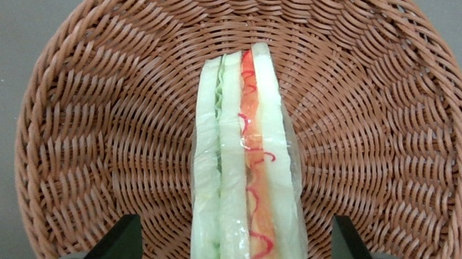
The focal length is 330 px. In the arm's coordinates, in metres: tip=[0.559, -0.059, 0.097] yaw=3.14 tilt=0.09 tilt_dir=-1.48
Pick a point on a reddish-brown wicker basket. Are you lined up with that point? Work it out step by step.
Reddish-brown wicker basket: pixel (387, 112)
Going straight down, the gripper lands at: (239, 220)
Error right in the image ≈ 0.105 m
Error up in the image ≈ 0.048 m
Image right, in the arm's axes = (cos(yaw), sin(yaw)) = (cos(3.14), sin(3.14)) = (-1.000, 0.002)
Image up, in the arm's axes = (-sin(yaw), cos(yaw)) = (-0.002, -1.000)
Move = error right × image right + error up × image up = 0.105 × (-1.000, 0.002) + 0.048 × (-0.002, -1.000) = (-0.105, -0.048) m
Target = tip + move = (0.559, -0.059) + (-0.105, -0.048) = (0.454, -0.107) m
Length of the move = √((-0.105)² + (-0.048)²) = 0.115 m
Lined up (within 0.02 m)? 0.115 ≥ 0.02, so no
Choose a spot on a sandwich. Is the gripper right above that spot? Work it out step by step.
Sandwich: pixel (243, 180)
Going straight down, the gripper lands at: (239, 220)
Error right in the image ≈ 0.003 m
Error up in the image ≈ 0.023 m
Image right, in the arm's axes = (cos(yaw), sin(yaw)) = (cos(3.14), sin(3.14)) = (-1.000, 0.002)
Image up, in the arm's axes = (-sin(yaw), cos(yaw)) = (-0.002, -1.000)
Move = error right × image right + error up × image up = 0.003 × (-1.000, 0.002) + 0.023 × (-0.002, -1.000) = (-0.003, -0.023) m
Target = tip + move = (0.559, -0.059) + (-0.003, -0.023) = (0.556, -0.082) m
Length of the move = √((-0.003)² + (-0.023)²) = 0.023 m
Lined up (within 0.02 m)? 0.023 ≥ 0.02, so no
